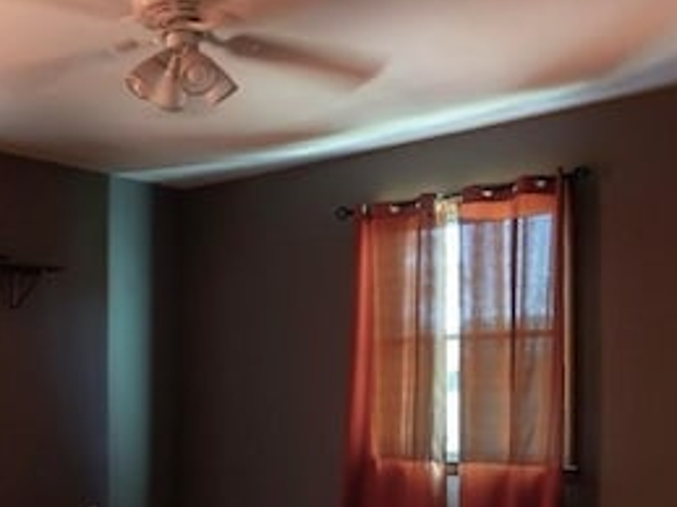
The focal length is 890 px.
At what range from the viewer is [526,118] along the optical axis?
483 centimetres

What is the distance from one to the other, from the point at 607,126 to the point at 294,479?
2.60 meters

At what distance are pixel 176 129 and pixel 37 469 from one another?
2.11 metres

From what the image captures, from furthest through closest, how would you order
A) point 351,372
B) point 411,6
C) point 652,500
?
point 351,372 → point 652,500 → point 411,6

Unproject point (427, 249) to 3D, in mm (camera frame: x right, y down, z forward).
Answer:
(438, -7, 4936)

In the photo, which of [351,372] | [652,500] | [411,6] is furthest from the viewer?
[351,372]

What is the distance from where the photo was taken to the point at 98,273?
214 inches

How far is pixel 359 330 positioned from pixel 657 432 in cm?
155

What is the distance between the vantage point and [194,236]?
19.8 ft

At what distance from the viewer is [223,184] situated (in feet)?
19.5

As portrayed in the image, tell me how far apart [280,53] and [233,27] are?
34 cm

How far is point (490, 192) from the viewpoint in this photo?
4.78 meters

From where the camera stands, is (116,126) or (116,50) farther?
(116,126)

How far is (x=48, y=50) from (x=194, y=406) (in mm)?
3089

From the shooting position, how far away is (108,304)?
549 cm

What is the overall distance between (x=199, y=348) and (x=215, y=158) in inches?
53.2

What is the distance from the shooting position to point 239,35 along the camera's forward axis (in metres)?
3.38

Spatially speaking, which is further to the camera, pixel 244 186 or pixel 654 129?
pixel 244 186

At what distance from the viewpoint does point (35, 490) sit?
15.9ft

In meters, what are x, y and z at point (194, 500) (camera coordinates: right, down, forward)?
(-0.96, 1.67, 5.81)

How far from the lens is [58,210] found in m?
5.22

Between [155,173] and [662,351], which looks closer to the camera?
[662,351]

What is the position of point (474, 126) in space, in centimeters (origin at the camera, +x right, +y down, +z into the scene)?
(66, -64, 494)
